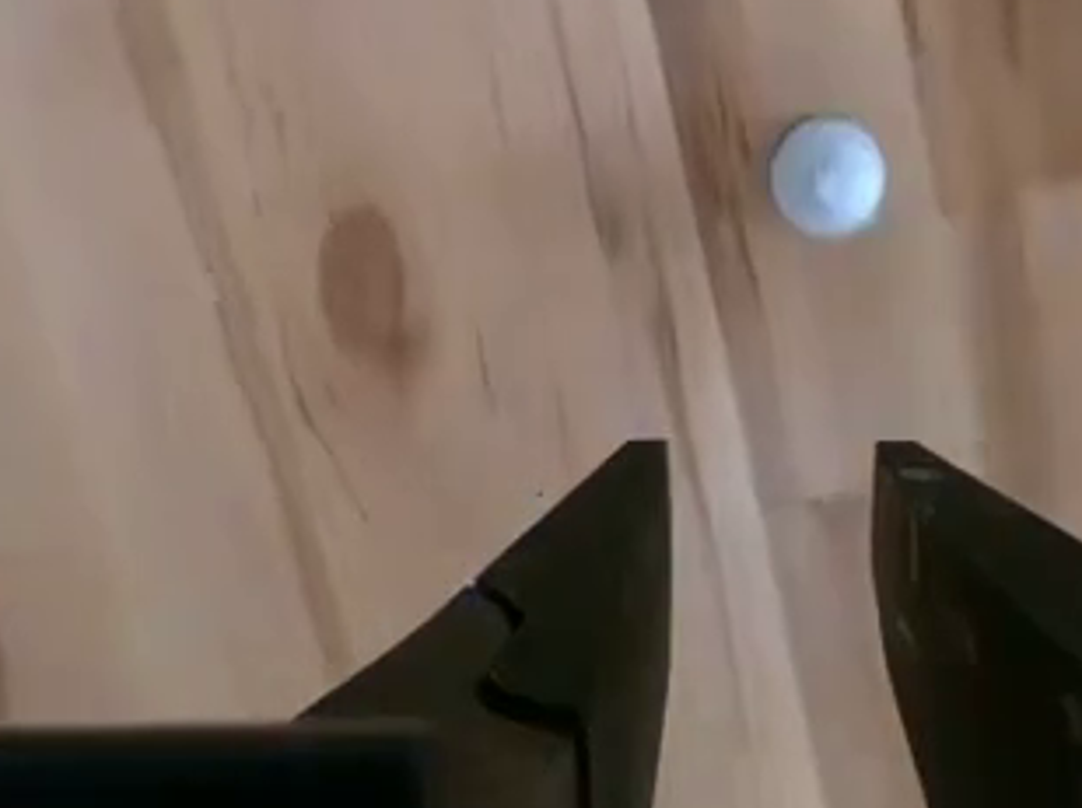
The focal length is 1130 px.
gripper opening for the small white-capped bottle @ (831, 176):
2 cm
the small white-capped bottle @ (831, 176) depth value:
17 cm
